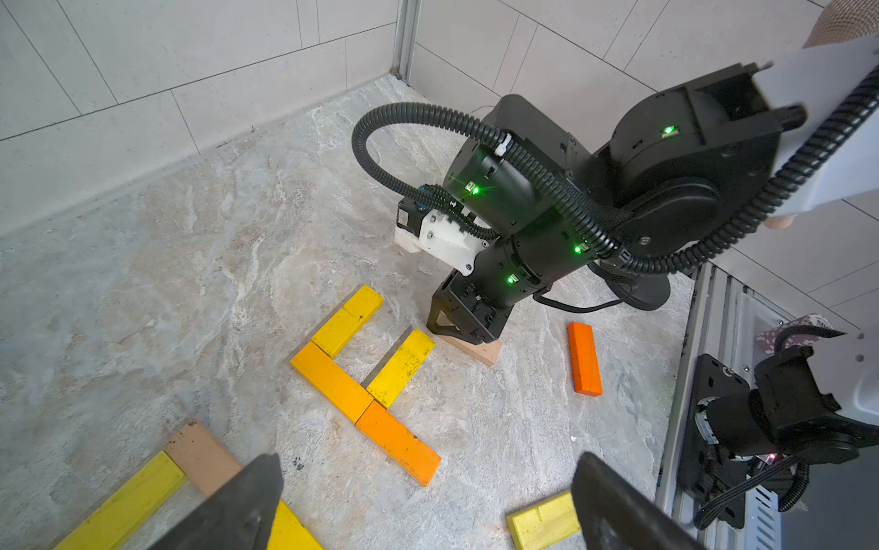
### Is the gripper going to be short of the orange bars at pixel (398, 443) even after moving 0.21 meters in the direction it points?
nope

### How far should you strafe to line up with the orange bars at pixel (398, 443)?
Lining my fingers up with the orange bars at pixel (398, 443) takes a sideways move of 0.028 meters left.

